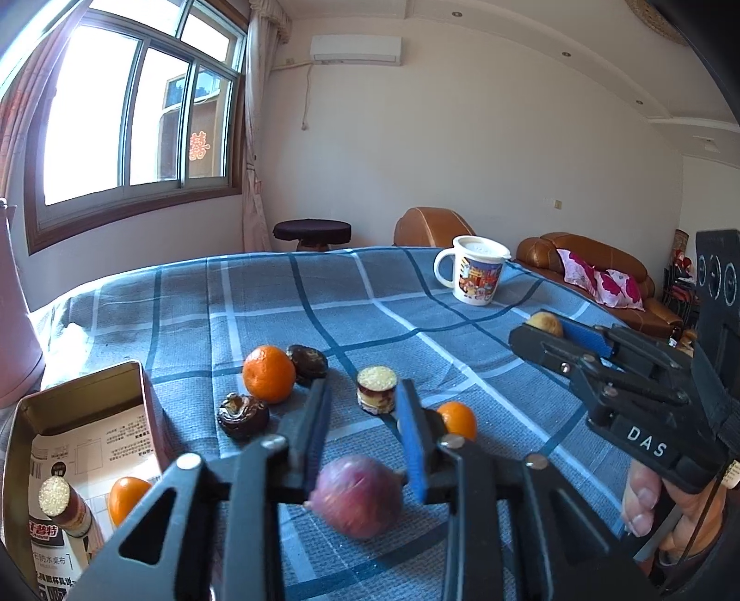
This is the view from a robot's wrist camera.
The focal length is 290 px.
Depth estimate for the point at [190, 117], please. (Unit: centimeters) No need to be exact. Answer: Its depth is about 118 cm.
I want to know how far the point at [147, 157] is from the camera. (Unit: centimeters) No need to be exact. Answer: Looks like 103 cm.
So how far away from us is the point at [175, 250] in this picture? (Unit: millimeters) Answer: The depth is 1359 mm.
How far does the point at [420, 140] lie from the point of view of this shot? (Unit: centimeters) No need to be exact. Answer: The camera is 205 cm from the point at [420, 140].
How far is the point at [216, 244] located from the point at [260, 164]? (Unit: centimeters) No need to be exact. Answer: I'd say 92 cm.
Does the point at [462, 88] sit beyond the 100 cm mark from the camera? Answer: Yes.
